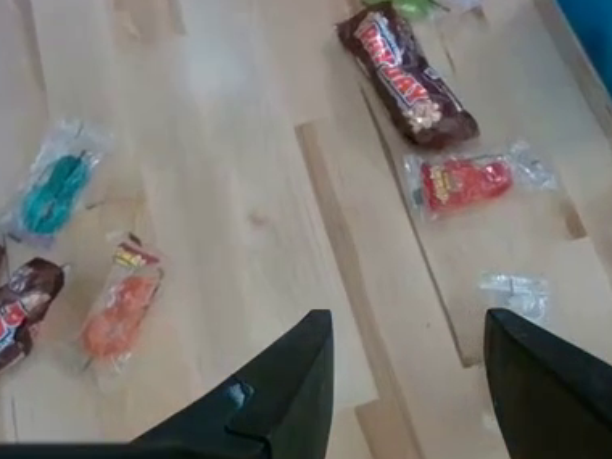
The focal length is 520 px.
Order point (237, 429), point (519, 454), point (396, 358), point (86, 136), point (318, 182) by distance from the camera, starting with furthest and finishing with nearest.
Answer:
1. point (86, 136)
2. point (318, 182)
3. point (396, 358)
4. point (519, 454)
5. point (237, 429)

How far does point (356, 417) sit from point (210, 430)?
20.3 centimetres

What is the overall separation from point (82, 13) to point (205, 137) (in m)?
0.119

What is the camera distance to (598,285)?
9.90 inches

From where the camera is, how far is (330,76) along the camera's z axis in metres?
0.308

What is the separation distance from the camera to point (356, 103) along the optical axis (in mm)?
301

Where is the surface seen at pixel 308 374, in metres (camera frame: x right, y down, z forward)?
(0.000, 0.021, 0.074)

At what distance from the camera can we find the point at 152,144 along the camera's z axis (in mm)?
308

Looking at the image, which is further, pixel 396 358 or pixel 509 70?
pixel 509 70

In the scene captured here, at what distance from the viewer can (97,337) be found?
26.8cm

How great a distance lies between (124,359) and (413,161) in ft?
0.591

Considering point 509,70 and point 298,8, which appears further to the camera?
point 298,8

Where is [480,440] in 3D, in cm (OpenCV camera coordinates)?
(8.3, 10.0, 23.7)

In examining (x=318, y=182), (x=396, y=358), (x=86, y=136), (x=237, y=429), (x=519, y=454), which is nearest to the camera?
(x=237, y=429)

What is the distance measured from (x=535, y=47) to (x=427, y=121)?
0.093 meters

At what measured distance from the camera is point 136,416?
10.28 inches

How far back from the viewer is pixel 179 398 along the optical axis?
261 mm

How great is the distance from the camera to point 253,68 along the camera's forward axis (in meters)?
0.316

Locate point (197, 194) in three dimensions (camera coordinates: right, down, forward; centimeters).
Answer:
(-5.8, -1.9, 29.5)

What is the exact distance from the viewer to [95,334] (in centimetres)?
26.9

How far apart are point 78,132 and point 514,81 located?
251mm

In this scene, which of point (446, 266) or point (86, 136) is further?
point (86, 136)

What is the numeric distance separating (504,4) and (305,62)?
0.127 meters
